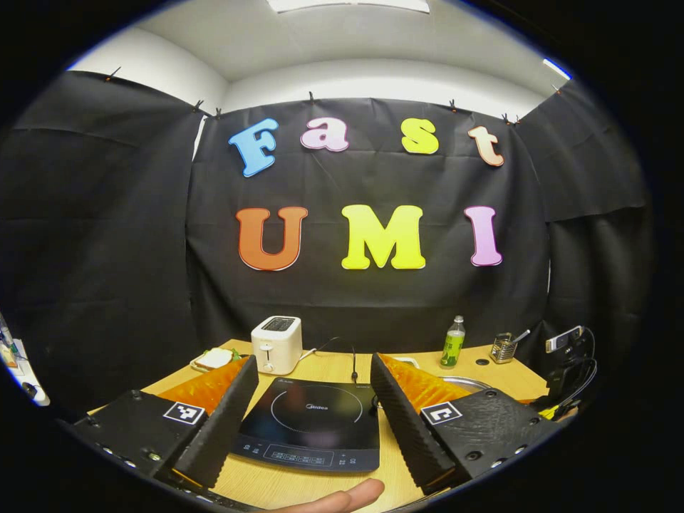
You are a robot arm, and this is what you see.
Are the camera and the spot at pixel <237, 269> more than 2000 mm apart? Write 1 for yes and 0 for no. 0
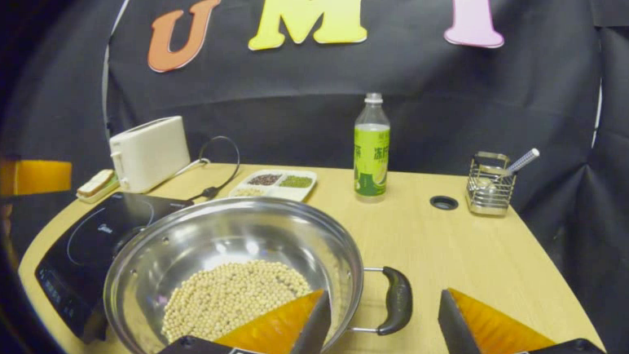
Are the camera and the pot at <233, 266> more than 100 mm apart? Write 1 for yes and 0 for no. 1
